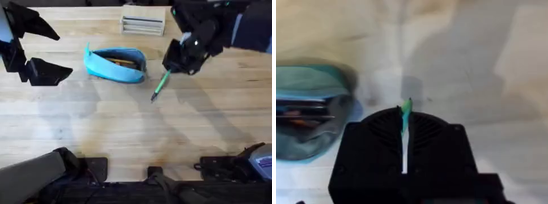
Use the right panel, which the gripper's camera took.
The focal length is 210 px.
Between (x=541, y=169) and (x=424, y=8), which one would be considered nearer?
(x=424, y=8)

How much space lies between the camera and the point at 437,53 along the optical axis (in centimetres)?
24.0

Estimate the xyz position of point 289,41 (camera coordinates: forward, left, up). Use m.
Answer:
(0.271, 0.165, 0.081)

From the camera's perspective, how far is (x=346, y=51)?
10.26 inches

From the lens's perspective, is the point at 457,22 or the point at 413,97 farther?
the point at 413,97

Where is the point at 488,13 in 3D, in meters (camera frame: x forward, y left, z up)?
(0.214, -0.078, 0.091)

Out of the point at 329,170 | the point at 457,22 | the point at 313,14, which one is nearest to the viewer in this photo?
the point at 457,22

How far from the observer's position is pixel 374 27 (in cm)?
24.2

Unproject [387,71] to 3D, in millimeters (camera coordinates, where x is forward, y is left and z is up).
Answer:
(260, 30, 39)

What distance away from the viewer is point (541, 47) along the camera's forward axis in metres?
0.217

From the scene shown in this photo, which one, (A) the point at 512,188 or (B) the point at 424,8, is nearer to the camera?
(B) the point at 424,8

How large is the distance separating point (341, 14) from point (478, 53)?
167 mm

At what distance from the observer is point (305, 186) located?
37.0 centimetres

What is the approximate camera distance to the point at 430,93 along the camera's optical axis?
260 mm

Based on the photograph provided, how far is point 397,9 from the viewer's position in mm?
230

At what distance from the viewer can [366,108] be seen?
28.6 cm

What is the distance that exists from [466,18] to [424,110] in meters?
0.119

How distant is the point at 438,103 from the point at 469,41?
0.268ft

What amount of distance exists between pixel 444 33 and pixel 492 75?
7.2 centimetres

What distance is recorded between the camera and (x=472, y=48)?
0.231 meters

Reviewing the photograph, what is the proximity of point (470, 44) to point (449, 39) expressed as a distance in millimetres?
24

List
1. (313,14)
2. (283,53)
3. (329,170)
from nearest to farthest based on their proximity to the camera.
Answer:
(313,14) < (283,53) < (329,170)
